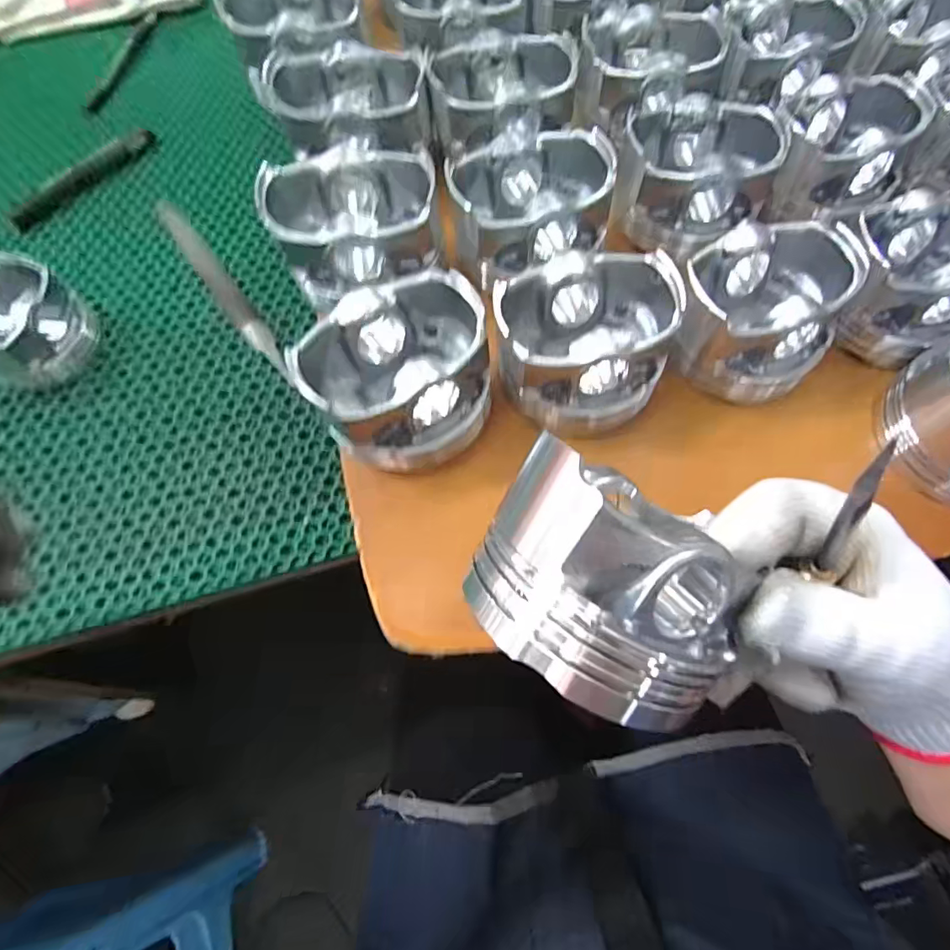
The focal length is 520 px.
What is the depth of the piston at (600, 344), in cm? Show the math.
Edge pixels: (491, 309), (686, 309)
Physical size ≈ 9.2 cm
Apparent size = 686 - 491 = 195 px
Distance from the camera = focal length * physical size / apparent size = 520 * 9.2 / 195 = 24.5 cm
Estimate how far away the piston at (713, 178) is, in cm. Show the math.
Edge pixels: (619, 160), (785, 160)
Physical size ≈ 9.1 cm
Apparent size = 785 - 619 = 166 px
Distance from the camera = focal length * physical size / apparent size = 520 * 9.1 / 166 = 28.5 cm
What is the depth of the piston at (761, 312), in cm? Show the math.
Edge pixels: (685, 275), (868, 275)
Physical size ≈ 9.1 cm
Apparent size = 868 - 685 = 183 px
Distance from the camera = focal length * physical size / apparent size = 520 * 9.1 / 183 = 25.9 cm
